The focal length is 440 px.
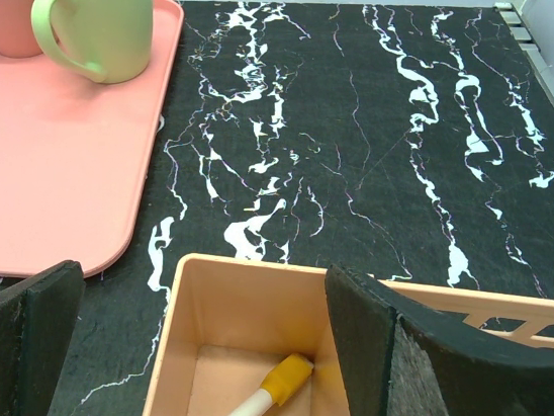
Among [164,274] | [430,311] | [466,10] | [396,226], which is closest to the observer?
[430,311]

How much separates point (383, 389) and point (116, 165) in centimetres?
24.6

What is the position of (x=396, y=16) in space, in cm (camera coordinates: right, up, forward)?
(11.4, 18.5, 44.3)

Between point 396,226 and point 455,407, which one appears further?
point 396,226

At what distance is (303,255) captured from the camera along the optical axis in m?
0.266

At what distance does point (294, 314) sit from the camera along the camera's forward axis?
190 millimetres

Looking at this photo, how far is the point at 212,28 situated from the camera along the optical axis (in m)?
0.413

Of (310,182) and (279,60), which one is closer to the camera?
(310,182)

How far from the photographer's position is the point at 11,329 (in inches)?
3.64

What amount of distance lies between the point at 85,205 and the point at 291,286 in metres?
0.166

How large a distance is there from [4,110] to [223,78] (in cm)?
17.7

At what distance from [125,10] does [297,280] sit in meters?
0.243

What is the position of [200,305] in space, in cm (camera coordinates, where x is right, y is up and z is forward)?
(-3.4, -4.3, 19.1)

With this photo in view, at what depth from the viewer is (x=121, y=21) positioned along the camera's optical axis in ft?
1.005

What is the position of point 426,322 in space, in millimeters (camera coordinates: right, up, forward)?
(31, -24, 95)

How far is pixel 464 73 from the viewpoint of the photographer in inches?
15.42

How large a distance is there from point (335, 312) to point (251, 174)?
0.174 metres

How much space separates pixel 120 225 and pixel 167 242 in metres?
0.032

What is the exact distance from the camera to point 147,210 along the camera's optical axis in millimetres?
277

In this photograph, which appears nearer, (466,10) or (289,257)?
(289,257)

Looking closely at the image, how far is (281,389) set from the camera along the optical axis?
0.197 metres

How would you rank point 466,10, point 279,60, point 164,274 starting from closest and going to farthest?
point 164,274 → point 279,60 → point 466,10

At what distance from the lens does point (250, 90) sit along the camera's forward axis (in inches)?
14.12
